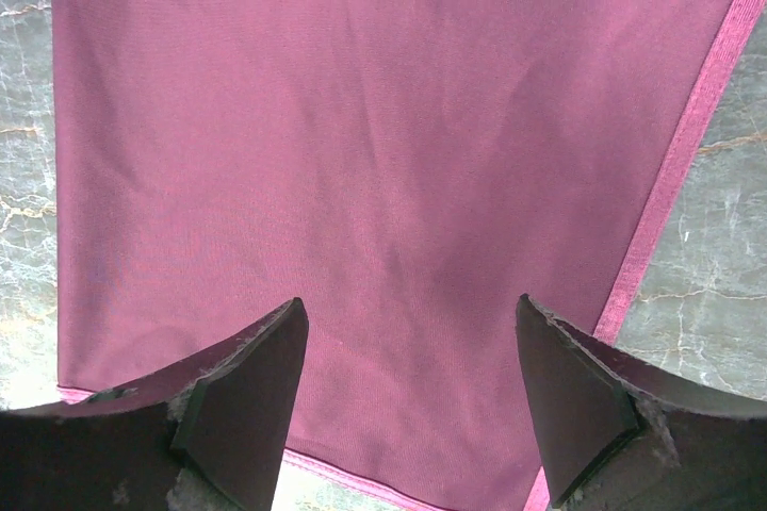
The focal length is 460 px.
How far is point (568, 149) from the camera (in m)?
0.169
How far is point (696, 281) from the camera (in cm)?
17.3
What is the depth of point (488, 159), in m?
0.175
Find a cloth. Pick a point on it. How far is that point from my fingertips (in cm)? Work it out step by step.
Where the fingertips would meet: pixel (410, 309), depth ≈ 15.0 cm
Cloth: pixel (403, 162), depth ≈ 18.1 cm
Forward = object depth − fingertip depth = 18.1 − 15.0 = 3.1 cm
Right of the fingertips ≈ -0.3 cm
Down from the fingertips ≈ -5.4 cm
Distance = √(forward² + right² + down²) = √(3.1² + (-0.3)² + (-5.4)²) = 6.2 cm
